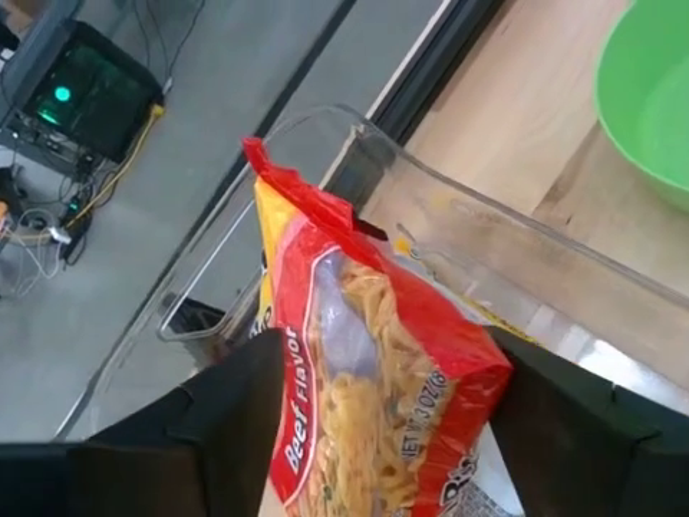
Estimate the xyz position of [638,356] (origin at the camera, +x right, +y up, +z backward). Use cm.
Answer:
(11.8, -4.0, -18.5)

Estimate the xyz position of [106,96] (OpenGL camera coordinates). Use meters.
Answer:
(-1.223, 0.832, -2.384)

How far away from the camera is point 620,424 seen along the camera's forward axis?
0.203 feet

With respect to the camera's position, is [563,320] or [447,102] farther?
[447,102]

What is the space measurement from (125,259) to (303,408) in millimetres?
2316

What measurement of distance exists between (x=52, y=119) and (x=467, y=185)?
2612mm

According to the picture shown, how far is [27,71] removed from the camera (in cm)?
214.4

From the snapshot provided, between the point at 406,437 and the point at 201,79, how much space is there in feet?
8.50

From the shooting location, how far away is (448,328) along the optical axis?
0.285 feet

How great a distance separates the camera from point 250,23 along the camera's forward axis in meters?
2.29

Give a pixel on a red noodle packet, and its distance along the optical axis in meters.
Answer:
[376, 358], 0.090 meters

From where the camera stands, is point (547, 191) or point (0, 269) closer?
point (547, 191)

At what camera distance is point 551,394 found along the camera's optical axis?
0.07 meters

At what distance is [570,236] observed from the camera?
21.6 centimetres

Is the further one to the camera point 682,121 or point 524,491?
point 682,121

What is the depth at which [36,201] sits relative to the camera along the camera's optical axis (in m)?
2.86

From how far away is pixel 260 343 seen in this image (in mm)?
94

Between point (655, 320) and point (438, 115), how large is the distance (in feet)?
0.54
